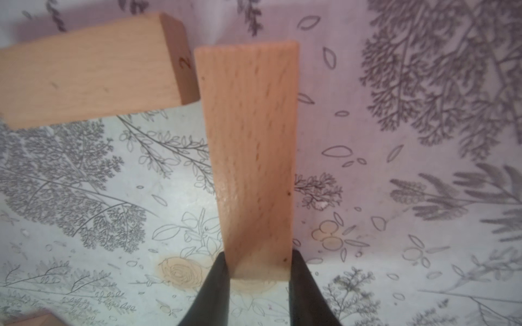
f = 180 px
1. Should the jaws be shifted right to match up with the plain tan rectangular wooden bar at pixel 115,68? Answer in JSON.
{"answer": false}
